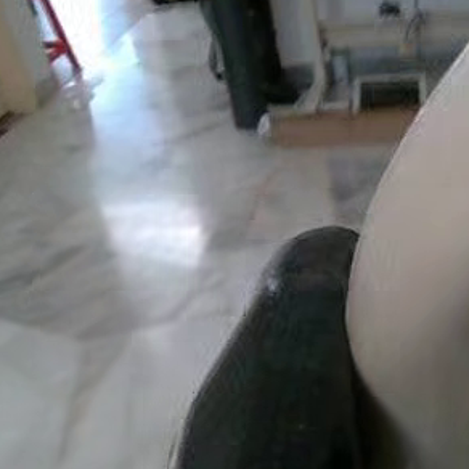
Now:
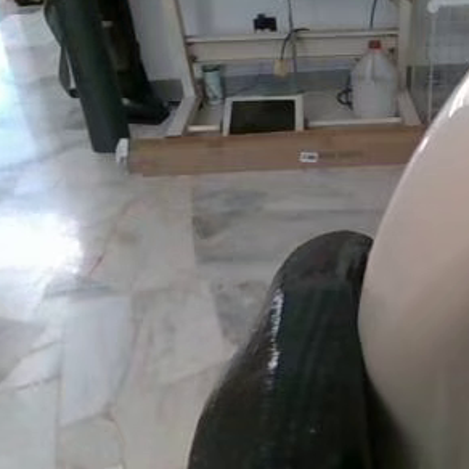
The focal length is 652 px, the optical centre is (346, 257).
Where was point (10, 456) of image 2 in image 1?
[195, 369]
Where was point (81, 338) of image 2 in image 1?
[243, 280]
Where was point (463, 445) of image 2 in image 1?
on the gripper
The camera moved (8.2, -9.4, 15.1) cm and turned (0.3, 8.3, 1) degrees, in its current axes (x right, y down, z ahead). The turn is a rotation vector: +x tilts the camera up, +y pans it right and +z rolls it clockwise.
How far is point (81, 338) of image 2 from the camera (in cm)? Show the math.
Same point in image 1: (243, 280)
Lens distortion: small
Corrected for the turn = (243, 280) rotated by (-0.3, -8.3, -1) degrees = (144, 287)
Disparity in x = 144 − 81 = 63 px
Pixels from centre = 144 − 346 = -202 px
Depth = (focal length × move right − pixels from centre × move ahead) ÷ disparity = (652 × 8.2 − (-202) × 15.1) ÷ 63 = (5346.4 − (-3050.2)) ÷ 63 = 8396.6 ÷ 63 = 133.3 cm
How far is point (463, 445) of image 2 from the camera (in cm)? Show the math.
Same point in image 1: it moves with the camera, so can't triangulate
Depth ≈ 6.6 cm
